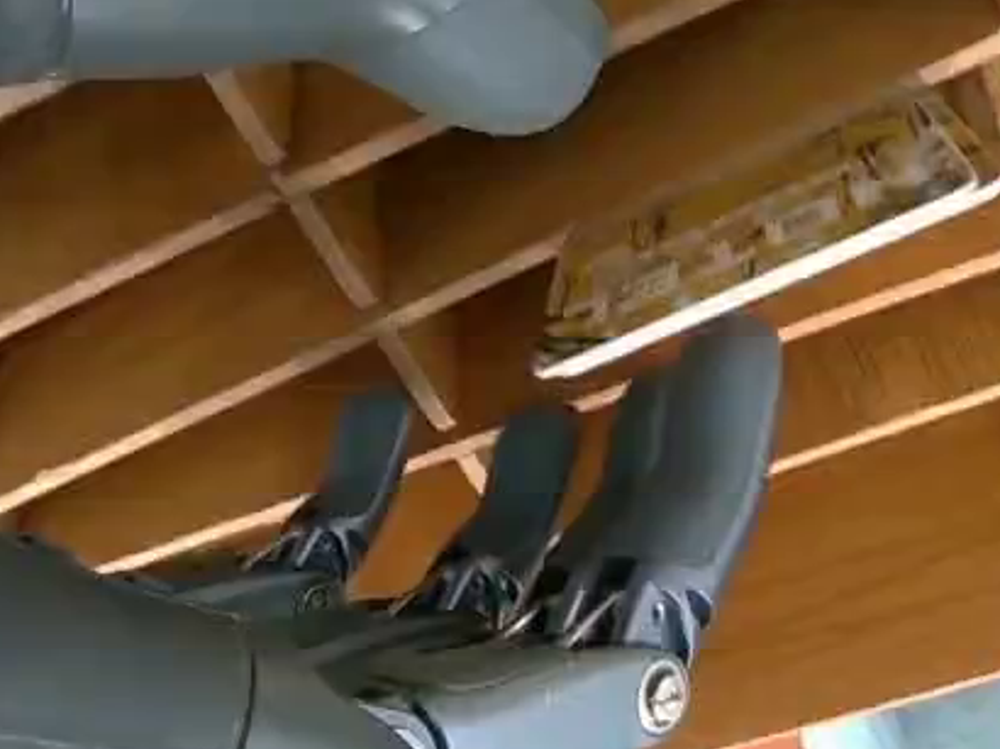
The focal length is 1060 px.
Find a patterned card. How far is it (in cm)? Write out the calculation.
Position in the image: (769, 225)
Edges: (549, 315), (971, 136)
Apparent span = √((971 − 549)² + (315 − 136)²) = 458 px
Physical span ≈ 5.4 cm
Depth = focal length × physical span / apparent span = 1060 × 5.4 / 458 = 12.5 cm
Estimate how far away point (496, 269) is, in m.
0.158
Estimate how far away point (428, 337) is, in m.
0.176
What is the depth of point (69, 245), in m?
0.168
